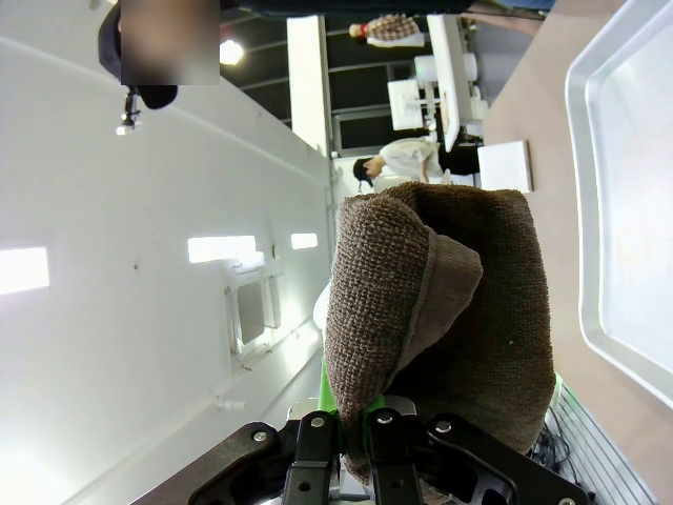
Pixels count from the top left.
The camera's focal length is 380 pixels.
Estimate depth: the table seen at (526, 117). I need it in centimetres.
approximately 68.0 centimetres
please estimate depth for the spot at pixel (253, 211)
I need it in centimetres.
approximately 364.5 centimetres
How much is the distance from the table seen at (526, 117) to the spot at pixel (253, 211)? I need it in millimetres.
approximately 3197 millimetres
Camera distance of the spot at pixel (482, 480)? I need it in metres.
approximately 0.080 metres
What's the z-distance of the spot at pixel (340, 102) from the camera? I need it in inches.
approximately 228.4 inches
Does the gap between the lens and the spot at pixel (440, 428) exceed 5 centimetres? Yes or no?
yes
